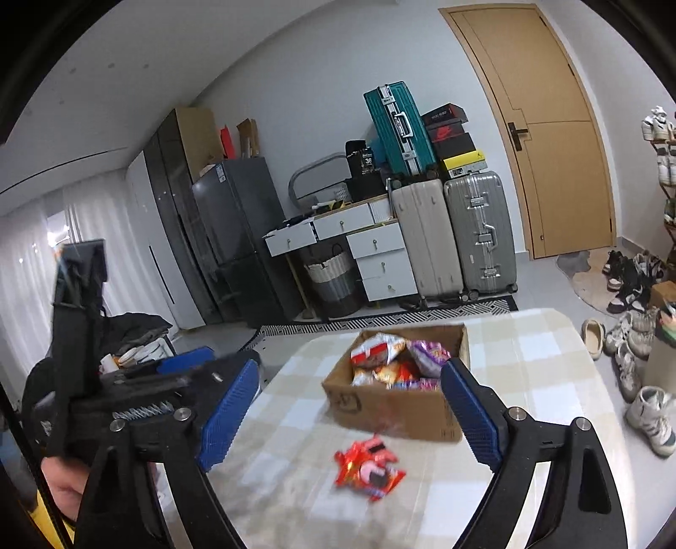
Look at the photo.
1. Does point column 265, row 277 appear deeper in the image than the brown cardboard box at column 393, row 408?
Yes.
2. please estimate depth for point column 453, row 390
Approximately 0.10 metres.
3. Give me the range from the camera to point column 253, row 474.
Approximately 0.34 metres.
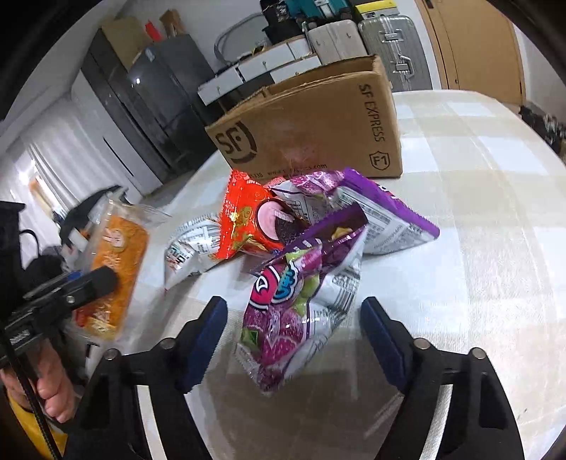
4. Does the purple candy bag at column 297, row 308 appear deeper in the image than point column 249, row 70?
No.
5. please estimate depth for point column 360, row 388
Approximately 0.09 metres.
6. Give me the range from the camera to the flat purple packet at column 389, row 216.
Approximately 0.11 metres.
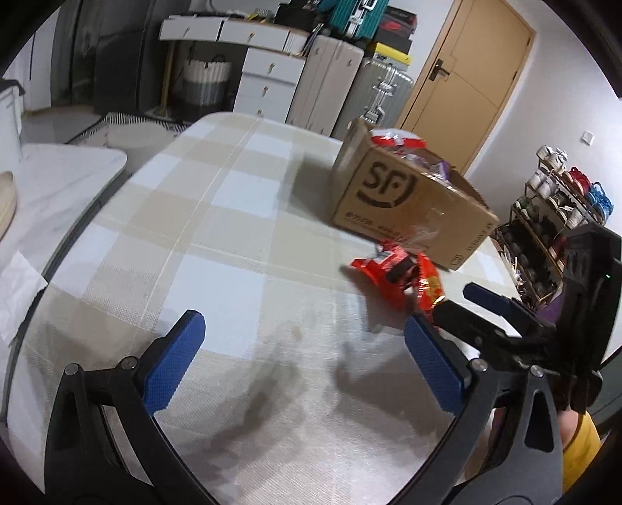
7. Does the red packets at column 393, row 272 appear deeper in the image than point column 339, row 98?
No.
8. please estimate depth for point column 305, row 439
Approximately 0.13 metres.
9. Give me the range from the camera to the box at column 408, row 202.
Approximately 0.24 metres.
